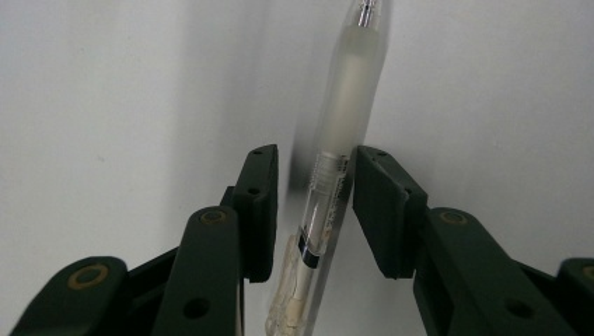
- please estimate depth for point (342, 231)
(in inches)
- 4.7in.
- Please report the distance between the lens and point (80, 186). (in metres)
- 0.144m.
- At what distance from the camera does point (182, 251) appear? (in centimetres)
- 6.0cm.
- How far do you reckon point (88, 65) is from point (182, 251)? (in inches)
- 4.3in.
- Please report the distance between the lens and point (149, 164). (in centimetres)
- 13.1cm.
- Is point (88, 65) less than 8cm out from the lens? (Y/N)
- N.
